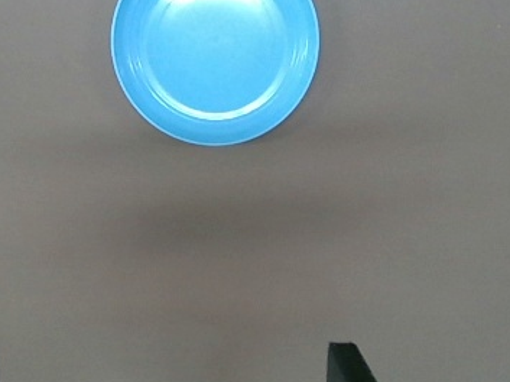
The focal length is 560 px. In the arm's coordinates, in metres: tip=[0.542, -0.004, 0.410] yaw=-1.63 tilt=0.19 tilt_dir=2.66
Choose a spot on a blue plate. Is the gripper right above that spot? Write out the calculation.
Blue plate: pixel (215, 35)
Where the gripper would land: (220, 100)
Offset right in the image ≈ -0.004 m
Offset up in the image ≈ 0.063 m
Image right, in the arm's axes = (cos(yaw), sin(yaw)) = (cos(-1.63), sin(-1.63)) = (-0.059, -0.998)
Image up, in the arm's axes = (-sin(yaw), cos(yaw)) = (0.998, -0.059)
Move = offset right × image right + offset up × image up = -0.004 × (-0.059, -0.998) + 0.063 × (0.998, -0.059) = (0.063, 0.000) m
New position = tip + move = (0.542, -0.004) + (0.063, 0.000) = (0.605, -0.004) m
Length of the move = √(0.063² + 0.000²) = 0.063 m
Lined up (within 0.02 m)? 0.063 ≥ 0.02, so no
